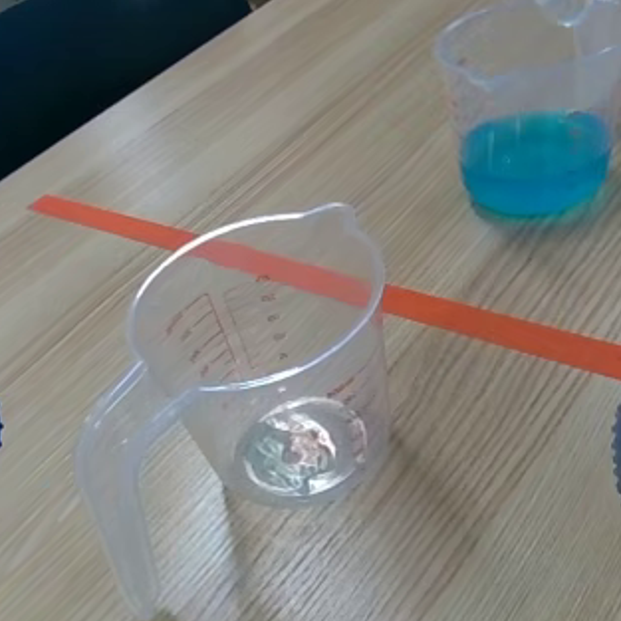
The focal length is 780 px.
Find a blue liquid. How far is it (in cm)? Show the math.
Location: (528, 163)
Endpoints: (461, 168), (608, 162)
Size in pixels = sqrt((608 - 461)^2 + (168 - 162)^2) = 147 px
True size: about 7.2 cm
Depth = focal length * true size / size in pixels = 780 * 7.2 / 147 = 38.2 cm
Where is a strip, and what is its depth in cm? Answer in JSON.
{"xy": [608, 360], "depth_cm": 32.6}
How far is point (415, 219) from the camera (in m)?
0.438
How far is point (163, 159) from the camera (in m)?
0.576
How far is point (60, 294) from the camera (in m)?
0.477
